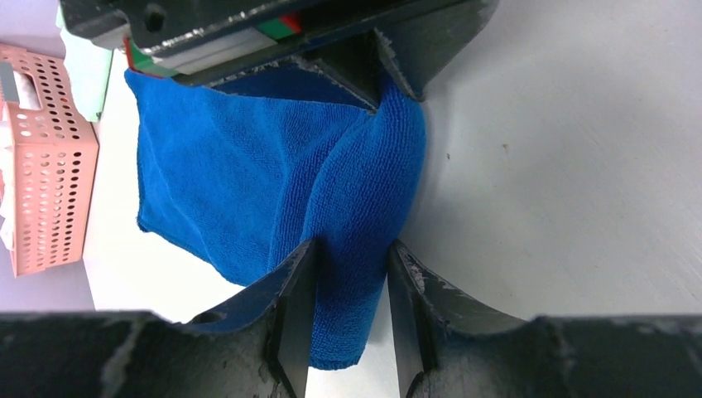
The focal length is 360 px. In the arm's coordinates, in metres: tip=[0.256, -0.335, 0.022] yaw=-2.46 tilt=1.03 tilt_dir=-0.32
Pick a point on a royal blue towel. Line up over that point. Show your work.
Royal blue towel: at (269, 173)
Spot straight below the gripper: (351, 244)
Error right in the picture ≈ -0.065 m
Error up in the picture ≈ 0.029 m
Picture right, in the arm's axes = (cos(yaw), sin(yaw)) = (cos(-2.46), sin(-2.46)) = (-0.777, -0.630)
Picture up, in the arm's axes = (-sin(yaw), cos(yaw)) = (0.630, -0.777)
Move = error right × picture right + error up × picture up = -0.065 × (-0.777, -0.630) + 0.029 × (0.630, -0.777) = (0.069, 0.018) m
Target = tip + move = (0.256, -0.335) + (0.069, 0.018) = (0.325, -0.317) m
Length of the move = √(0.069² + 0.018²) = 0.071 m
Already lined up (within 0.02 m)? 0.071 ≥ 0.02, so no
